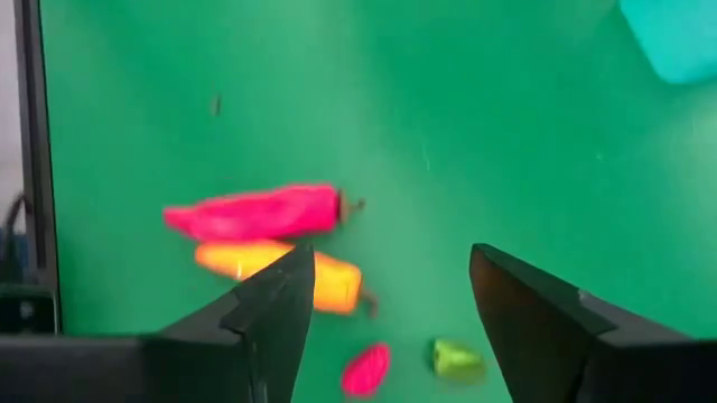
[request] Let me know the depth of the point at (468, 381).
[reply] ~27.3 cm.
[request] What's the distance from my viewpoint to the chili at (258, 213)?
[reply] ~26.7 cm.
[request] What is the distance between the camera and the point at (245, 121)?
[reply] ~32.1 cm.
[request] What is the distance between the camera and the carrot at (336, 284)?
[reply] ~25.7 cm.
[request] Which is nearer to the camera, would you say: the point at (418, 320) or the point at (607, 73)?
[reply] The point at (418, 320).
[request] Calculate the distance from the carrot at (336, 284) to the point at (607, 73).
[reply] ~33.3 cm.
